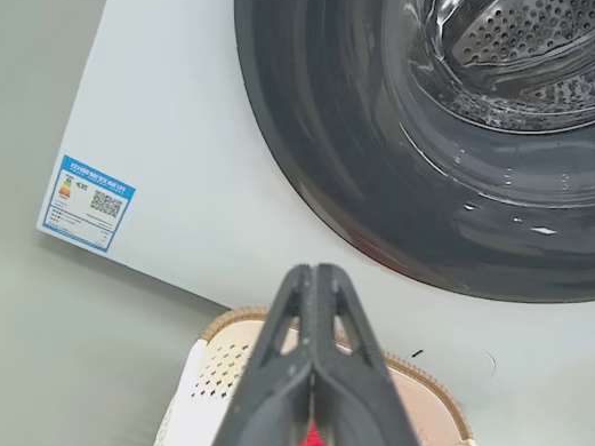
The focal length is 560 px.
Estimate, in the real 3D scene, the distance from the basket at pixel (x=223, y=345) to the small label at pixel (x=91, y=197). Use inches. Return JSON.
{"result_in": 7.4}
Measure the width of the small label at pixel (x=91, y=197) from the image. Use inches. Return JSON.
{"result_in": 2.7}
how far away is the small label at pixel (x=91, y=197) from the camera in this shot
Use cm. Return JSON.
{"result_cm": 51.9}
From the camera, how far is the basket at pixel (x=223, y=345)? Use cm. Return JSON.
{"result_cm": 49.5}
